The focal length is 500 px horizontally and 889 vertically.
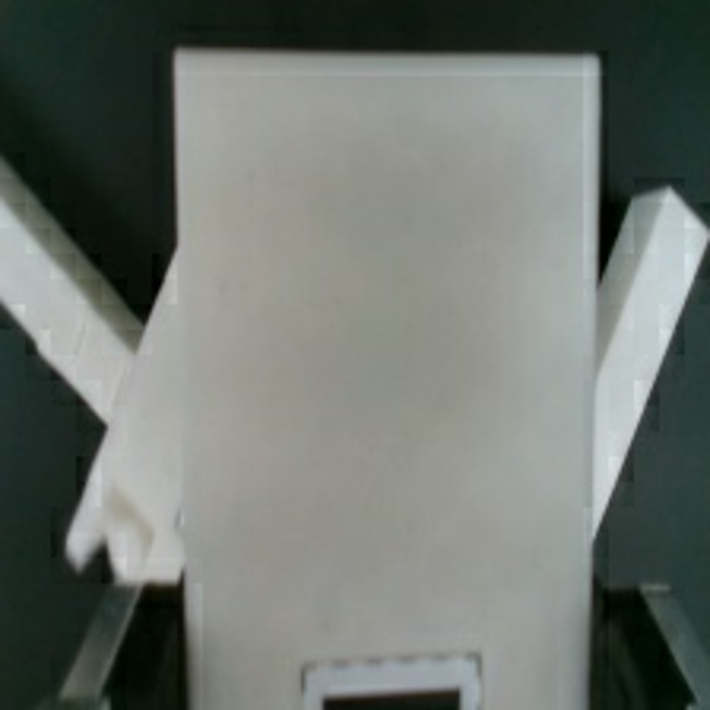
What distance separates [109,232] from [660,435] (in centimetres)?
26.2

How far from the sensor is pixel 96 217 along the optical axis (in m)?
0.234

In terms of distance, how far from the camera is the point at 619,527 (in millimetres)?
235

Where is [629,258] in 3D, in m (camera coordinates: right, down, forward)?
(0.113, -0.021, 0.211)

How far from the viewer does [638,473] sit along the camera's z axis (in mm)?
234

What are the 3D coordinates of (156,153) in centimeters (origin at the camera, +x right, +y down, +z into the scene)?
(-9.4, -5.1, 23.3)

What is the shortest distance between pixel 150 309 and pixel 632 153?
22.6 cm

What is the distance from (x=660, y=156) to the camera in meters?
0.229

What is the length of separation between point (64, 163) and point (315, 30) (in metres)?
0.121

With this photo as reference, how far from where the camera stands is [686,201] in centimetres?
22.9

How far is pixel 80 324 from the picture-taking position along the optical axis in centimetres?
20.7

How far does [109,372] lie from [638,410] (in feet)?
0.707

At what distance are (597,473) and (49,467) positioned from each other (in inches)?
9.60

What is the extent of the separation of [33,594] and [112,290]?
0.091 m

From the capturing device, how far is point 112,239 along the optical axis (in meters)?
0.234

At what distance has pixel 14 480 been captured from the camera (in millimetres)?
236

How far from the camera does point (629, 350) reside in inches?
7.94

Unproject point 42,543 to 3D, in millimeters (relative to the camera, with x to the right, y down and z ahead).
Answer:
(-150, 52, 237)
